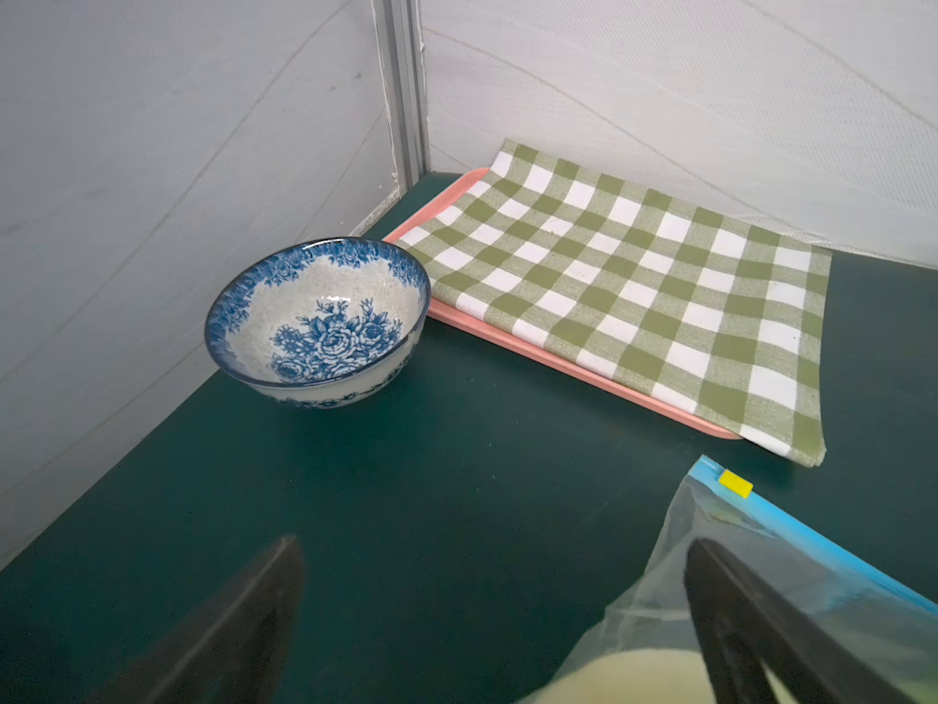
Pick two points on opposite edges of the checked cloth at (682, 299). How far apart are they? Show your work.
Physical span ≈ 30.7 cm
Edge pixels: (458, 199), (819, 360)
Span in pixels = √((819 − 458)² + (360 − 199)²) = 395 px
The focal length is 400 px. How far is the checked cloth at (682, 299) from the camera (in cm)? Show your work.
Distance from the camera = focal length × physical span / span in pixels = 400 × 30.7 / 395 = 31.1 cm
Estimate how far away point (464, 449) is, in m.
0.221
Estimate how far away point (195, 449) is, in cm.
21.8
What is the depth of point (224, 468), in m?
0.211
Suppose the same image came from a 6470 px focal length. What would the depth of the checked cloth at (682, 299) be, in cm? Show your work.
Distance from the camera = focal length × physical span / span in pixels = 6470 × 30.7 / 395 = 502.9 cm
